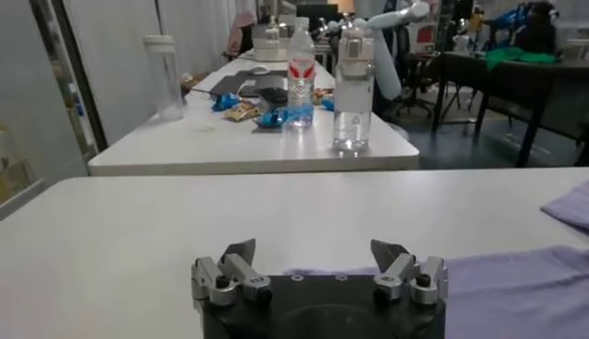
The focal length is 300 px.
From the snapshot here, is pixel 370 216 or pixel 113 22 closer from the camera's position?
pixel 370 216

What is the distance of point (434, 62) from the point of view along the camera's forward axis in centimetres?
284.4

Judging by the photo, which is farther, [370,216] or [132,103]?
[132,103]

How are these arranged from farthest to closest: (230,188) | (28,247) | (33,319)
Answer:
(230,188)
(28,247)
(33,319)

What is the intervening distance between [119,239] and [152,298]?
0.107 metres

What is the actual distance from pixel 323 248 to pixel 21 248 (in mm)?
322

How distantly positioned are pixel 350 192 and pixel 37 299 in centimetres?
35.3

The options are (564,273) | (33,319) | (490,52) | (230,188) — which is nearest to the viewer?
(33,319)

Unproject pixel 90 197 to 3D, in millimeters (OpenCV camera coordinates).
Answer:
(-281, 32, 414)

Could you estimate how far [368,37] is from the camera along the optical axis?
1.647ft

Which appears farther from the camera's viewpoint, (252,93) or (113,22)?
(113,22)

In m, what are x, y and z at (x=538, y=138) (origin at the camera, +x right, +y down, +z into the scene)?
(2.306, -0.337, 2.840)

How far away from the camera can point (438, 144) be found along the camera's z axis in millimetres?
2783

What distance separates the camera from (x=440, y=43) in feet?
15.374

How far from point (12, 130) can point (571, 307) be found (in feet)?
2.624

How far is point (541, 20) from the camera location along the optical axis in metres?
3.835

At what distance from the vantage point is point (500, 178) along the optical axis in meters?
0.456

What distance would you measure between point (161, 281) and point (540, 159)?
301.0 centimetres

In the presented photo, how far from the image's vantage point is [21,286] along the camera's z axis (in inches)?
10.81

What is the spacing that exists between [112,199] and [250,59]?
186.0 centimetres

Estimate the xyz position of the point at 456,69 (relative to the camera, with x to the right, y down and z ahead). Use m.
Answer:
(1.375, -0.887, 2.555)

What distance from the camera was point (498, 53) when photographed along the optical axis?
228.8 centimetres

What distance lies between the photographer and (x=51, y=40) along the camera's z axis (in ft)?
1.588
